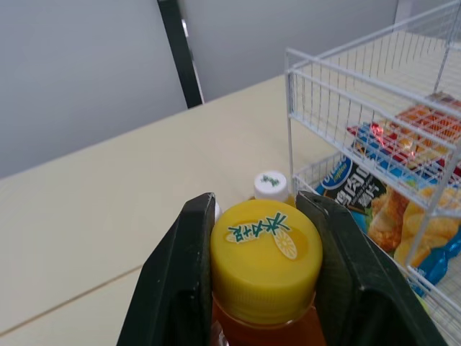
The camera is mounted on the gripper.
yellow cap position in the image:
(265, 251)
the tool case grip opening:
No tool case visible.
